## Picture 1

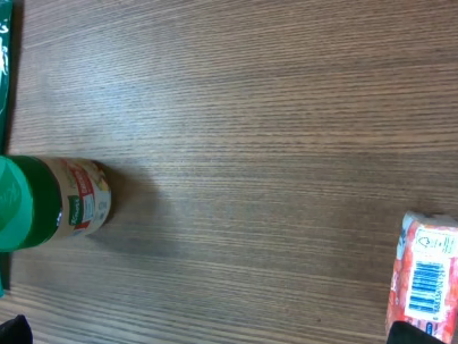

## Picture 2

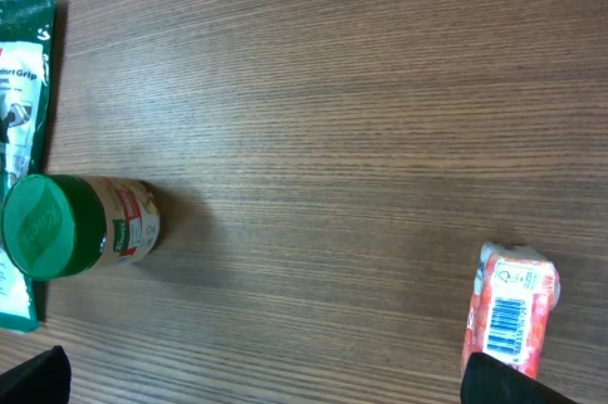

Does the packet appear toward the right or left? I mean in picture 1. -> right
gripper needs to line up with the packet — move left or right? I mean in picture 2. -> left
